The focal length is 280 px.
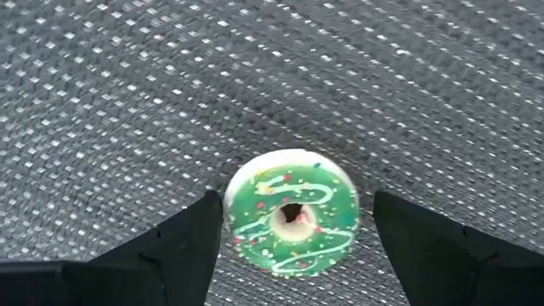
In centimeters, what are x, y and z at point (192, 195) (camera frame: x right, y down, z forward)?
(-3.3, 1.6, 11.4)

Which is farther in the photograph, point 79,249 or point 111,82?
point 79,249

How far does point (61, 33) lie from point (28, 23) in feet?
0.038

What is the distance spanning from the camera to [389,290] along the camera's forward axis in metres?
0.123

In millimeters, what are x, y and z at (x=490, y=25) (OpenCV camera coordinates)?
(70, -42, 89)

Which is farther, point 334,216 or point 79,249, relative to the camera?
point 79,249

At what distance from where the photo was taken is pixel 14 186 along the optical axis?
0.118 metres

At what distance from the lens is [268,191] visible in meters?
0.089

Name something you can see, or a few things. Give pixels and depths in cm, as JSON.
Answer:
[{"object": "green mini donut", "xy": [291, 213], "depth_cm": 9.9}]

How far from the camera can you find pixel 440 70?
0.094 metres

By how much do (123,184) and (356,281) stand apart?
0.108 meters

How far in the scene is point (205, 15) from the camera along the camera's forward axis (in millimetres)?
93

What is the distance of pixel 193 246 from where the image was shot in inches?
2.98

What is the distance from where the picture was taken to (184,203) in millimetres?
115

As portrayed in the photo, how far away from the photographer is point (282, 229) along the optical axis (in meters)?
0.097

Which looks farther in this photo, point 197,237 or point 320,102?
point 320,102

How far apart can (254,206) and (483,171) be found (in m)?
0.087

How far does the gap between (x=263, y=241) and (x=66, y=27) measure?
0.333 feet
